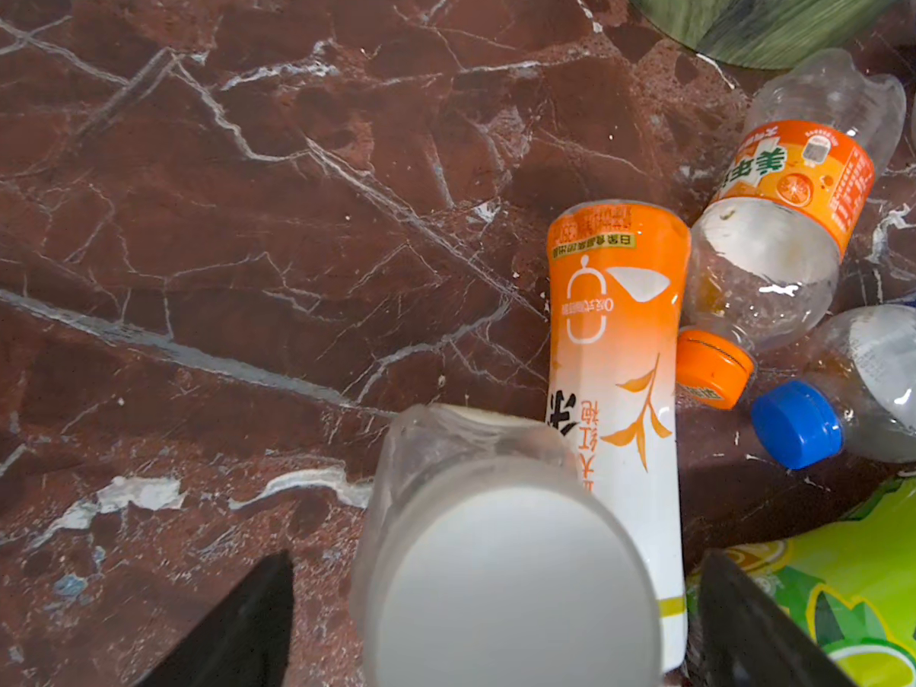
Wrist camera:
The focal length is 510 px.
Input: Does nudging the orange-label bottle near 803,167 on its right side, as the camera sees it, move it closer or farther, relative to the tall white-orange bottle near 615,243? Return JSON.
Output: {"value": "closer"}
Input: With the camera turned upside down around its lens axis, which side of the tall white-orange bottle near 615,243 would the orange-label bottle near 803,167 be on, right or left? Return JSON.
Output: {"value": "left"}
